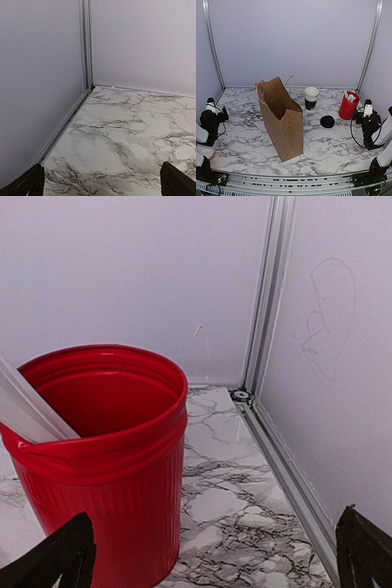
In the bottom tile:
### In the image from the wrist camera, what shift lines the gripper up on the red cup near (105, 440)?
1.6 inches left; 1.1 inches up

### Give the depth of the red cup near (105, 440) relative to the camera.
3.9 inches

